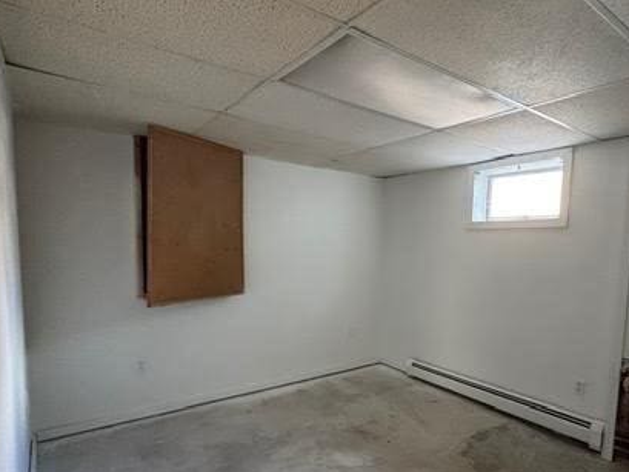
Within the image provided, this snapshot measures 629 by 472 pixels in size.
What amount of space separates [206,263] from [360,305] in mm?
1969

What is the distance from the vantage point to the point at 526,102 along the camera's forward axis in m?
2.11

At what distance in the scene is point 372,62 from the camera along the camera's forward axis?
180 centimetres

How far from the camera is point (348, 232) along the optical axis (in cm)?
441

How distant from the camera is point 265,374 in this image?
378 cm

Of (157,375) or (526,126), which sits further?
(157,375)

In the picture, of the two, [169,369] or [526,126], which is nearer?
[526,126]

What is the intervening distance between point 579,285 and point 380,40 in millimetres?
2381

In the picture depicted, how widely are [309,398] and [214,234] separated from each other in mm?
1727

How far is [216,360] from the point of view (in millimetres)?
3520

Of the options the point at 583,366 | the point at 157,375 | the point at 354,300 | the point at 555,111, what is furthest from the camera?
the point at 354,300

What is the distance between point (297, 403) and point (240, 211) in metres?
1.79

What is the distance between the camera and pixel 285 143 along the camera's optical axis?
3.23 meters

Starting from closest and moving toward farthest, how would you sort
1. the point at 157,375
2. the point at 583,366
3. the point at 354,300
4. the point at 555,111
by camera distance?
1. the point at 555,111
2. the point at 583,366
3. the point at 157,375
4. the point at 354,300

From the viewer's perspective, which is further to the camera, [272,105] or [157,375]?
[157,375]

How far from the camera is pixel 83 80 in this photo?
2.18 meters

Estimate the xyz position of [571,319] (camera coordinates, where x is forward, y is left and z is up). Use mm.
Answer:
(2796, -1993, -648)

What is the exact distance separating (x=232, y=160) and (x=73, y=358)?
6.33ft

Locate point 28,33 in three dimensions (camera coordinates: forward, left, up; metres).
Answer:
(1.74, 1.09, 0.76)

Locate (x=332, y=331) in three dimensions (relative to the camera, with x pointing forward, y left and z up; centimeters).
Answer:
(427, -22, -109)

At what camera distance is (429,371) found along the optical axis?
3839 mm

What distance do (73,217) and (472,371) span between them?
3.51m

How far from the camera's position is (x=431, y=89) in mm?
2036
